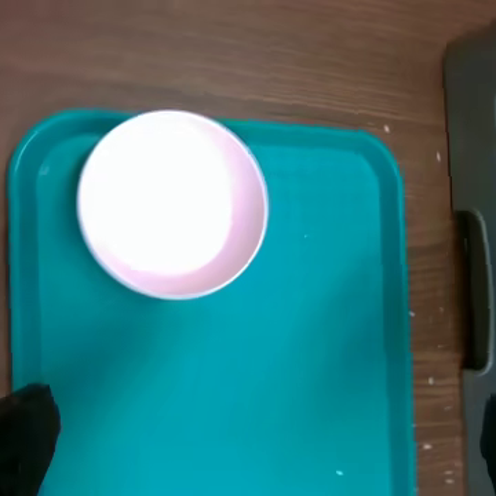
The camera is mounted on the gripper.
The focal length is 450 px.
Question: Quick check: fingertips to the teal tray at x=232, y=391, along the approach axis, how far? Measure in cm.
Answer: 18.8 centimeters.

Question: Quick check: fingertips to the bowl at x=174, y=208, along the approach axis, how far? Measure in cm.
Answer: 22.4 centimeters.

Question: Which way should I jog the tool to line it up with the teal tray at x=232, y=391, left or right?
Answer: Left.

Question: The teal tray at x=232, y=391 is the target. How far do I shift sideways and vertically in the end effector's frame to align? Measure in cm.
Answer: Left: 2.9 centimeters, down: 17.5 centimeters.

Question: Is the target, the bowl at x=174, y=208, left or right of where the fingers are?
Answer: Left.

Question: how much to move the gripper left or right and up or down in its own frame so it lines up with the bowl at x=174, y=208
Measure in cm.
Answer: Left: 6.7 centimeters, down: 4.0 centimeters.

